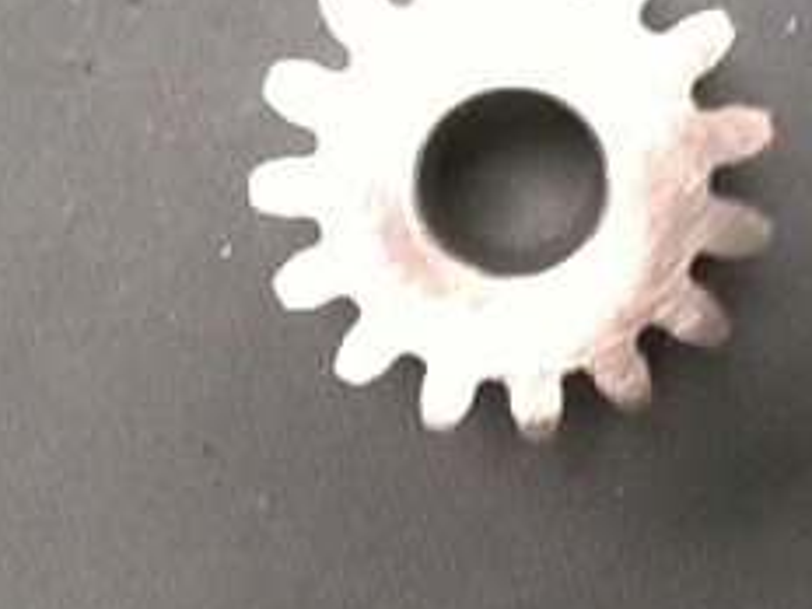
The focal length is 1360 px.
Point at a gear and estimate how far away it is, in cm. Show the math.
Location: (519, 29)
Edge pixels: (348, 300), (722, 11)
Apparent size = sqrt((722 - 348)^2 + (300 - 11)^2) = 473 px
Actual size: about 3.8 cm
Distance = focal length * actual size / apparent size = 1360 * 3.8 / 473 = 10.9 cm
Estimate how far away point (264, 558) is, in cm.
14.2
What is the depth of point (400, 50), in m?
0.11
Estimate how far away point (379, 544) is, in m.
0.14
